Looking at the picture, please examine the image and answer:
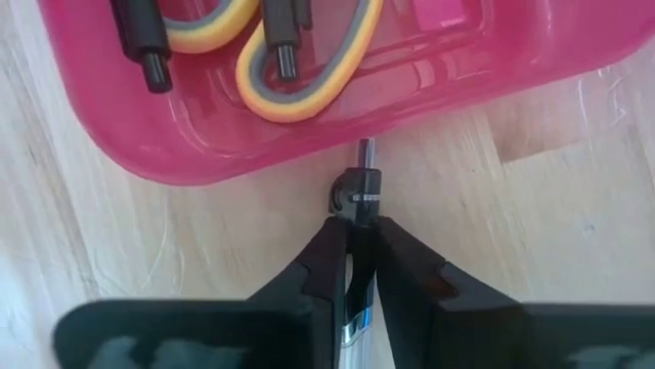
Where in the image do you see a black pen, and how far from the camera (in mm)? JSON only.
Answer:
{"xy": [358, 195], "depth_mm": 103}

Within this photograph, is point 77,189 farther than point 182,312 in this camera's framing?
Yes

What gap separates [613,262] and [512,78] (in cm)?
7.0

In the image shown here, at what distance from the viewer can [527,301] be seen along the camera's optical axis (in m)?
0.110

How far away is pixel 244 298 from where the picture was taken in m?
0.110

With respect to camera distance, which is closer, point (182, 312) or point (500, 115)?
point (182, 312)

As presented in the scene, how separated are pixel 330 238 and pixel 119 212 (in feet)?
0.237

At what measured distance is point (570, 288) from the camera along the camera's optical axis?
0.361ft

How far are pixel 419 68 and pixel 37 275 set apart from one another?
0.143 metres

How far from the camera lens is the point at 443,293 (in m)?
0.063

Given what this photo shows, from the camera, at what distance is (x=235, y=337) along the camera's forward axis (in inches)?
1.36

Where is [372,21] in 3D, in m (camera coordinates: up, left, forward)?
(0.048, -0.013, 0.097)

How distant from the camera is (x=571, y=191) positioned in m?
0.109

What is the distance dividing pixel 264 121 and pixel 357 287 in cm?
6.0

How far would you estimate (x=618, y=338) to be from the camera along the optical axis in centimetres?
3.5

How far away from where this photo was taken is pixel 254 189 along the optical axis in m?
0.109

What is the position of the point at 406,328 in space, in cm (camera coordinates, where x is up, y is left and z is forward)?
(-3.2, -1.8, 7.4)
